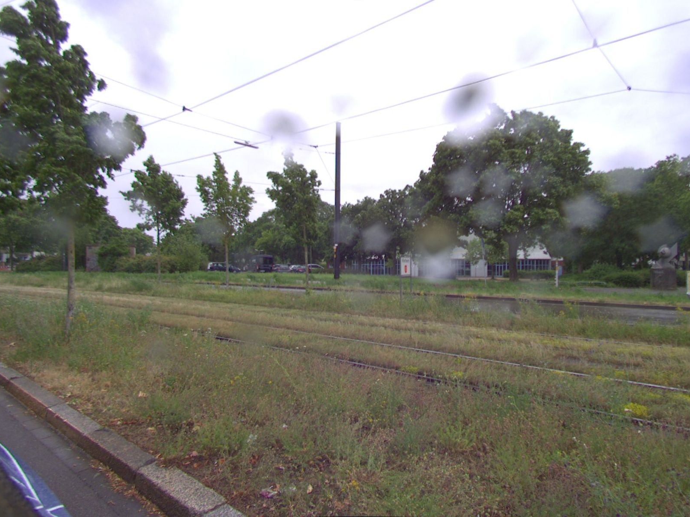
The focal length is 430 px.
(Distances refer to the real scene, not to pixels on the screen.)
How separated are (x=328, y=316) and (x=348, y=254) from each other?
40.3m

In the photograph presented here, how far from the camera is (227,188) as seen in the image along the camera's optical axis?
20.8 m

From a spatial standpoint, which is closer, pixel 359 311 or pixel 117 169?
pixel 117 169

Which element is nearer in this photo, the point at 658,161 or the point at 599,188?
the point at 599,188

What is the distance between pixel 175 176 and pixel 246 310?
10.6 meters

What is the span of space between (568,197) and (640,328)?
2140cm

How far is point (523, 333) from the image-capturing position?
8.79 m

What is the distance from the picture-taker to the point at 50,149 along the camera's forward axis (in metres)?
7.33

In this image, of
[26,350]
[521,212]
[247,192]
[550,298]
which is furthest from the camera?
[521,212]

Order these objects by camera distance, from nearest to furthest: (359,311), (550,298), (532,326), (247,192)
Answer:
1. (532,326)
2. (359,311)
3. (550,298)
4. (247,192)

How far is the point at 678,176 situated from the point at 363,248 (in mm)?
49961

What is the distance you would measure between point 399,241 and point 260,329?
3654 cm

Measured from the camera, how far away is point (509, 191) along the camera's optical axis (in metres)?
29.5

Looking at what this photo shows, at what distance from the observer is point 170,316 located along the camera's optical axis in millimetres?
12076

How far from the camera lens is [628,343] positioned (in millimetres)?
7565

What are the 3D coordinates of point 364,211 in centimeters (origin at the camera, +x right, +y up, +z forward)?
(241, 569, 5332)

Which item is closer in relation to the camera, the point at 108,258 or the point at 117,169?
the point at 117,169

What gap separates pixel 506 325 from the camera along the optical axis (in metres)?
9.98

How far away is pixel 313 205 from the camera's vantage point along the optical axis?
1759 centimetres

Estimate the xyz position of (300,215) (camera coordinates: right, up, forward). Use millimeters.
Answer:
(-1772, 1695, 17314)

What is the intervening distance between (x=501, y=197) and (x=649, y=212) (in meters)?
29.4

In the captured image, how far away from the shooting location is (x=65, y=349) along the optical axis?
6.26m

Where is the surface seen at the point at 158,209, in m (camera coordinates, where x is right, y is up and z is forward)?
(-10.42, 2.67, 24.50)
